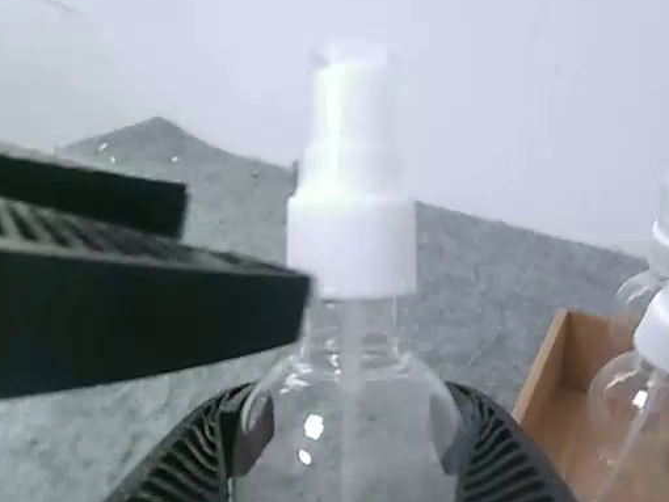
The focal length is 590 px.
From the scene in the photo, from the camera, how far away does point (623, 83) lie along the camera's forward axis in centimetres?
39.1

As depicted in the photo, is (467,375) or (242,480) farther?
(467,375)

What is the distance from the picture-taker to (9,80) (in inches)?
33.68

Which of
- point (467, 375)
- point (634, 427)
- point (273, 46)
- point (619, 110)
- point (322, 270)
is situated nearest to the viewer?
point (322, 270)

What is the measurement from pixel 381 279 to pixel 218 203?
17.70 inches

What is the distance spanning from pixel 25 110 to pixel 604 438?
34.85 inches

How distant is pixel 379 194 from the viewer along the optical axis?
98 mm

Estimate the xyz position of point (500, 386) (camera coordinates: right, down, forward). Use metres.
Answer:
(0.093, 0.076, 0.325)

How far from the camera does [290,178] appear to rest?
56.9cm

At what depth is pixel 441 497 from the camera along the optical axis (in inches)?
4.00

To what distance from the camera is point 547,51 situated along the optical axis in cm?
41.2

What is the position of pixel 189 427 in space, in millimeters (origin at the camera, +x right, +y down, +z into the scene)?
(-25, 31, 105)

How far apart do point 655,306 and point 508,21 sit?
300 mm

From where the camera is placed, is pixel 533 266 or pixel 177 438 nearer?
pixel 177 438

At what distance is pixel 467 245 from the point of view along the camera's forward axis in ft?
1.490

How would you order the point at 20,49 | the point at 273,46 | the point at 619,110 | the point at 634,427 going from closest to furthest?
the point at 634,427
the point at 619,110
the point at 273,46
the point at 20,49

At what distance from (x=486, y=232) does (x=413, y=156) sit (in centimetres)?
9.6

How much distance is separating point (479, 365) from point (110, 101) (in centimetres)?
58.8

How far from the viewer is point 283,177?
0.573 metres

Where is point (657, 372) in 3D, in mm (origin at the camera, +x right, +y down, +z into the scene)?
(104, 39, 182)

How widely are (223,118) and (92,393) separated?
0.374m

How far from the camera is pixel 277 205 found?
0.523m

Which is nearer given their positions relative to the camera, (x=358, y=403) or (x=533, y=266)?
(x=358, y=403)
